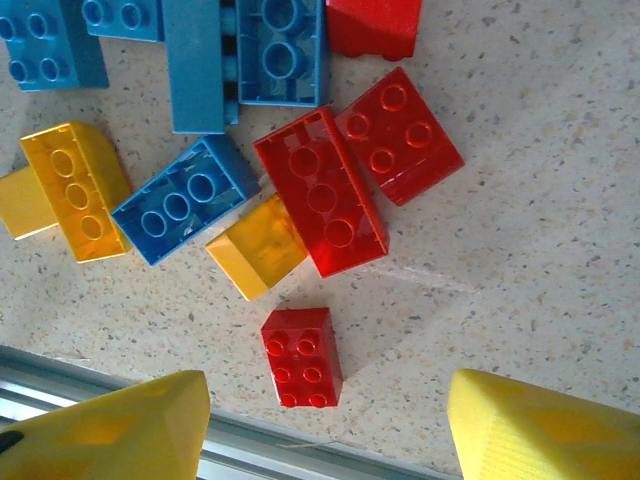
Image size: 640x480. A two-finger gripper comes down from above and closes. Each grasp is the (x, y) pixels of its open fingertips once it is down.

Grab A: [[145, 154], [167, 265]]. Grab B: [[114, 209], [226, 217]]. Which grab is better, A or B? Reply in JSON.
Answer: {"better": "A", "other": "too_narrow"}

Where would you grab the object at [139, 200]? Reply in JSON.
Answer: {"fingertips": [[149, 146], [174, 269]]}

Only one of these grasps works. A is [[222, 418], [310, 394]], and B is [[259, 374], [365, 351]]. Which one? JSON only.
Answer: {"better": "B", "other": "finger_hits_object"}

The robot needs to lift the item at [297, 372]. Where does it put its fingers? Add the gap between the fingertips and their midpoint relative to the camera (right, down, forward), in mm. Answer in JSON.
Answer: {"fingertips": [[260, 354], [357, 350]], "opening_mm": 54, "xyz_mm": [-8, 58, 209]}

